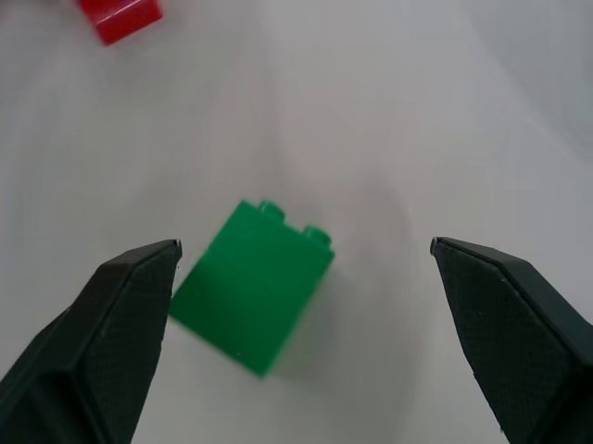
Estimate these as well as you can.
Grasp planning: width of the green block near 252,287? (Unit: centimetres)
3.2 centimeters

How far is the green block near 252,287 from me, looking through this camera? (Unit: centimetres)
10.0 centimeters

